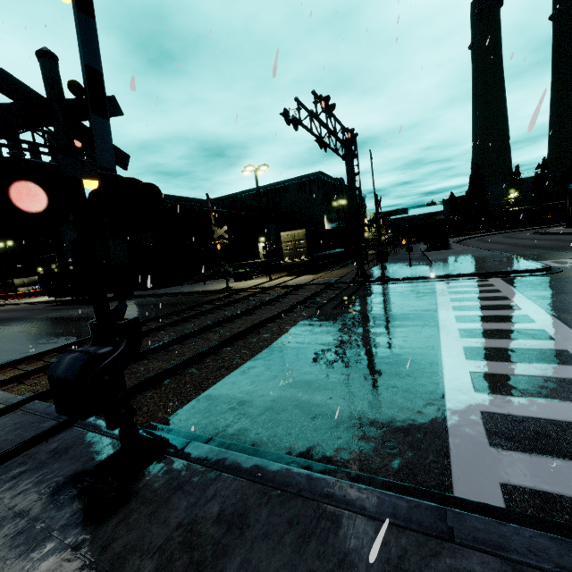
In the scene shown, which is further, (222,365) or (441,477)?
(222,365)

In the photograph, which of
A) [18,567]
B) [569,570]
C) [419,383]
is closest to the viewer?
[569,570]

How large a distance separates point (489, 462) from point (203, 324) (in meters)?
11.1

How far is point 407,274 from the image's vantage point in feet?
58.6

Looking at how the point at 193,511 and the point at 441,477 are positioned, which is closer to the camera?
the point at 193,511

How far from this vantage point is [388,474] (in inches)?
137

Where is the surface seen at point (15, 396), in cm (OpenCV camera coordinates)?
(-628, 257, 665)

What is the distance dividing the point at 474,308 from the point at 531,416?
6.43m

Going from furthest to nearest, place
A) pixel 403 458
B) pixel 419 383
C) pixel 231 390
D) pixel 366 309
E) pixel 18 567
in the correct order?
pixel 366 309
pixel 231 390
pixel 419 383
pixel 403 458
pixel 18 567

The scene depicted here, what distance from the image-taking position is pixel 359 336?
8.51 metres

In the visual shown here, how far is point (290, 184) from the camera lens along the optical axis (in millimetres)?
55750

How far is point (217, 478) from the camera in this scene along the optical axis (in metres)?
3.40

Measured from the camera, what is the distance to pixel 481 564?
7.22 ft

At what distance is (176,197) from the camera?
34.5 metres

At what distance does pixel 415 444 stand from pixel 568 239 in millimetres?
38937

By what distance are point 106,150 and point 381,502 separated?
5245 millimetres

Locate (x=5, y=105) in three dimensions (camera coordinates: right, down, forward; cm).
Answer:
(-296, -191, 302)

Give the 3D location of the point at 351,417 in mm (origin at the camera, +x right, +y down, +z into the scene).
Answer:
(1071, 2150, 4664)

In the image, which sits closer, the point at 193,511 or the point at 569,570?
the point at 569,570

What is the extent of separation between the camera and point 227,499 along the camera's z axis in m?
3.10

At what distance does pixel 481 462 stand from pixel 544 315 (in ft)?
23.1

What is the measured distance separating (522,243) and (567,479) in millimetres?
37794

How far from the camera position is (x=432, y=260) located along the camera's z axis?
2419 centimetres
